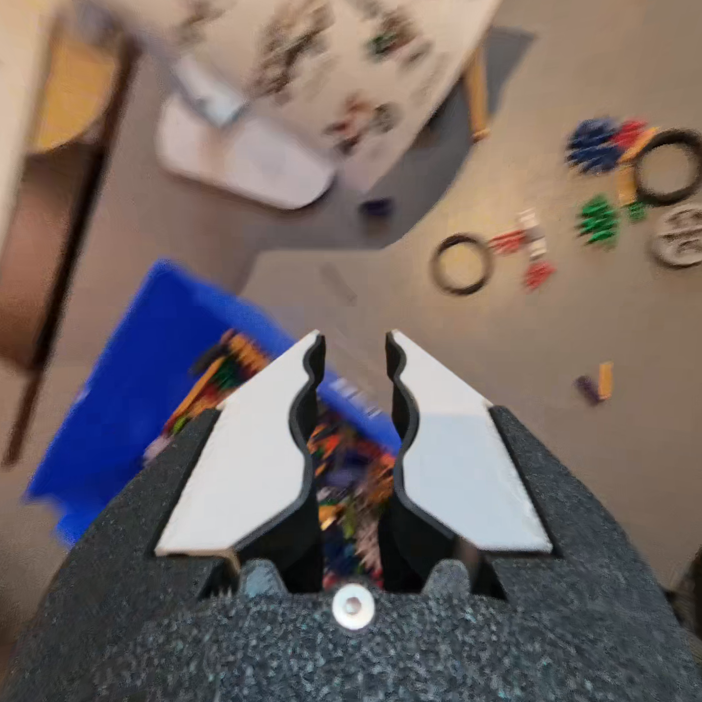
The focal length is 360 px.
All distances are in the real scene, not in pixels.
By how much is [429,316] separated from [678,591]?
10.33 inches

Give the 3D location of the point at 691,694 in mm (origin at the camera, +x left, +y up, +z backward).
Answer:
(-44, -44, -42)

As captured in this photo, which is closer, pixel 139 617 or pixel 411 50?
pixel 139 617

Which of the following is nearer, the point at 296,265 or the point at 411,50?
the point at 411,50

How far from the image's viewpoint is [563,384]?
0.856 ft

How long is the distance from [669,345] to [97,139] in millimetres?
517

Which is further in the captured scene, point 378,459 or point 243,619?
point 378,459

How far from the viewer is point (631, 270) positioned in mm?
250

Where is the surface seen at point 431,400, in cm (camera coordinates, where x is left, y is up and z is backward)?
(-2.2, -1.4, -9.5)

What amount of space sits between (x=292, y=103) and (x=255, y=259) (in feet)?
0.514

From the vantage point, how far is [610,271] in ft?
0.831

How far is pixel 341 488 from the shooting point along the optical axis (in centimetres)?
30.1

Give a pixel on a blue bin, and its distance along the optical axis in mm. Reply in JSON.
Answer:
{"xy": [129, 386], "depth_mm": 276}

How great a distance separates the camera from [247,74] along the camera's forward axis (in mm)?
175

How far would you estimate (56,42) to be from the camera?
0.162 meters

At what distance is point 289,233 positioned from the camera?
1.045ft

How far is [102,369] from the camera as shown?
24.9 cm

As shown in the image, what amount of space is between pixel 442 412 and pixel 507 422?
16 mm
